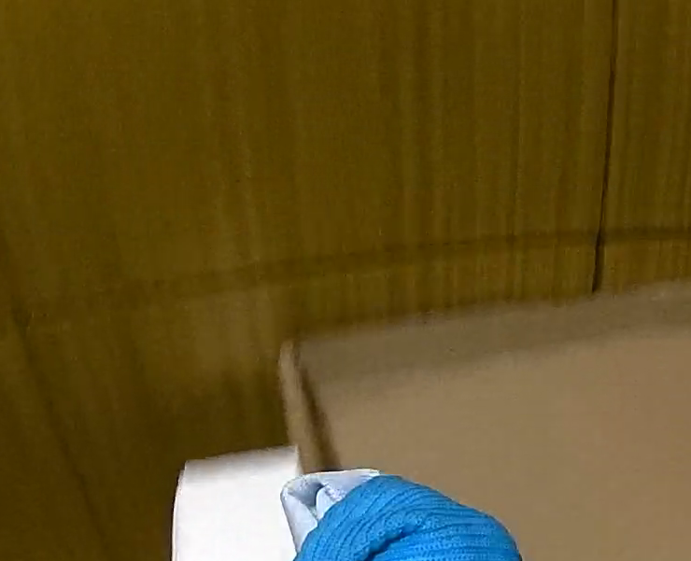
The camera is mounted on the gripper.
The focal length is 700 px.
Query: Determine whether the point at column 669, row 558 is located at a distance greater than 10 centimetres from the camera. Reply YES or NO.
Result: YES
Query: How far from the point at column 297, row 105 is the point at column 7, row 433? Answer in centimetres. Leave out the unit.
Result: 26.6
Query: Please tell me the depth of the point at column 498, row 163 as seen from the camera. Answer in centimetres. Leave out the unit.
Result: 36.7
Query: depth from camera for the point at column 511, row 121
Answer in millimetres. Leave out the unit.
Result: 357
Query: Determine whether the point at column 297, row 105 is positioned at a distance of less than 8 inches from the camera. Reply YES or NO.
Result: NO
